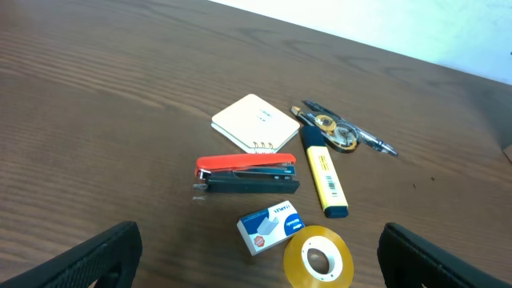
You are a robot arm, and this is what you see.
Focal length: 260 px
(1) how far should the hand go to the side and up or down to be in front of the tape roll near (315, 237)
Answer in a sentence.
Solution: Depth aside, aligning with the tape roll near (315, 237) needs a move of 50 mm to the right and 96 mm down.
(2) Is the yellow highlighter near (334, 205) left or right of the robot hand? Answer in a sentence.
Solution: With respect to the fingers, the yellow highlighter is located on the right.
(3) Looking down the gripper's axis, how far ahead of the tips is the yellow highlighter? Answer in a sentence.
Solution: For the fingertips to be even with the yellow highlighter, the arm must advance 130 mm.
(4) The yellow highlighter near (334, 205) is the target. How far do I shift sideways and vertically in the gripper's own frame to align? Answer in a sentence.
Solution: To center the yellow highlighter near (334, 205) on the tool axis, the gripper moves 75 mm to the right and 92 mm down.
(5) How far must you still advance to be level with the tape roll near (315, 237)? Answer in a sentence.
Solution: Looking down the gripper's axis, the fingertips are behind the tape roll near (315, 237) by 93 mm.
